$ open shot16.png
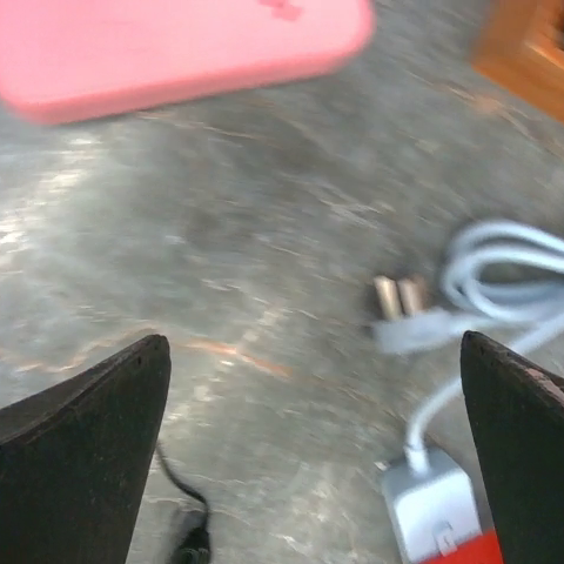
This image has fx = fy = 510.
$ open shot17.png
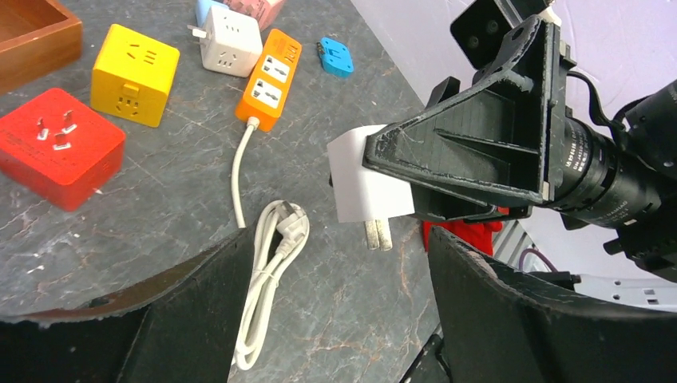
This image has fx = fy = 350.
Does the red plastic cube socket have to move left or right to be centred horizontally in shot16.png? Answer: right
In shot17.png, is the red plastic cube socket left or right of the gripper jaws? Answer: left
